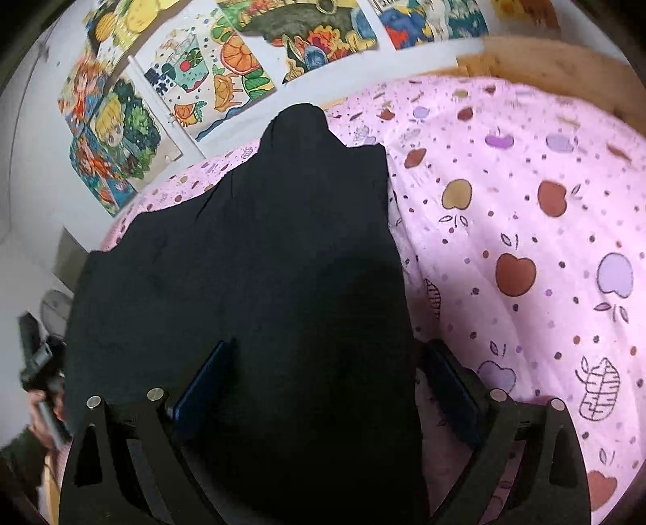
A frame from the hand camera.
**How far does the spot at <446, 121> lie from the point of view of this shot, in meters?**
about 0.138 meters

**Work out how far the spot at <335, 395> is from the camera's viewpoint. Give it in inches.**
about 3.3 inches

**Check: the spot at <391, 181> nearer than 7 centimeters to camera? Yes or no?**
no

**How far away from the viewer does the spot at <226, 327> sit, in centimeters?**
about 11.6 centimeters

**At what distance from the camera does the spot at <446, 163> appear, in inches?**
about 4.3 inches

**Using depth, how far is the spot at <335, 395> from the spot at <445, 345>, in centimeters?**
about 4.6 centimeters

